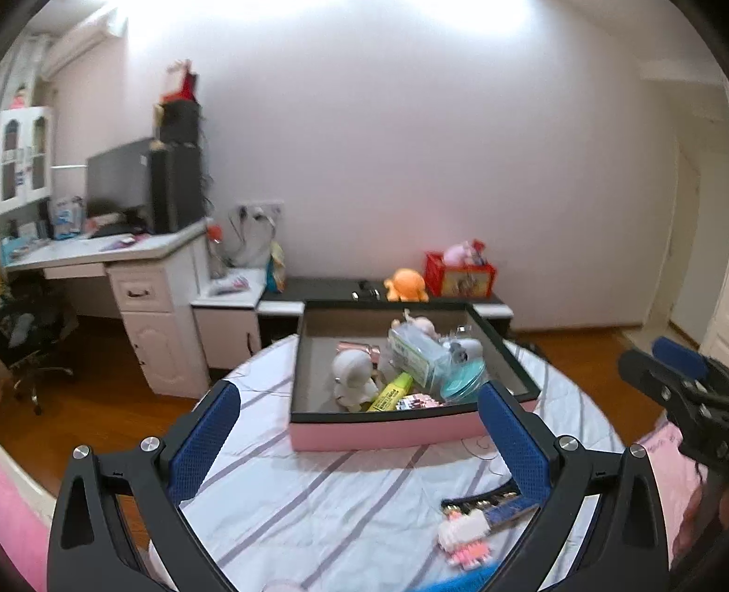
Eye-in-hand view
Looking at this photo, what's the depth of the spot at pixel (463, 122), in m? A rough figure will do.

approximately 1.2 m

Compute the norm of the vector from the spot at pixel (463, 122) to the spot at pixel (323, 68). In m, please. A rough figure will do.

approximately 0.7 m

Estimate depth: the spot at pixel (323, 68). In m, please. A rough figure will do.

approximately 1.0 m

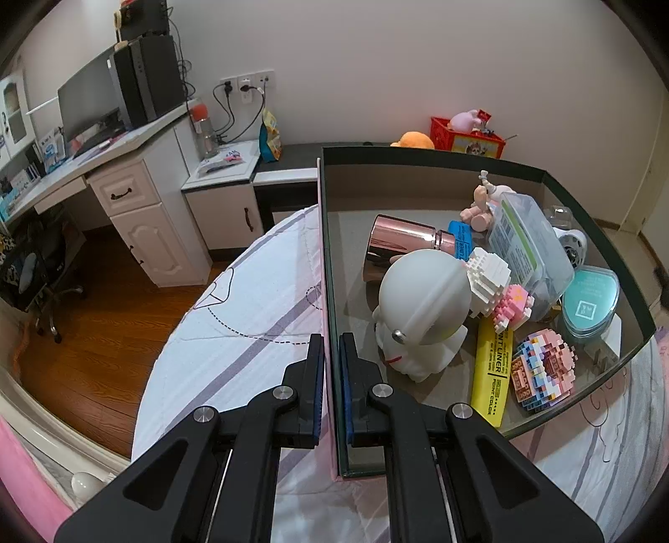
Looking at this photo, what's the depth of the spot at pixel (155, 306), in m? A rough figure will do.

approximately 1.0 m

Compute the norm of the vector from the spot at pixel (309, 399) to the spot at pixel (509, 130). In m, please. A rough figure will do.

approximately 1.6 m

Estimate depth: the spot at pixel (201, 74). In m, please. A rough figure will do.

approximately 0.8 m

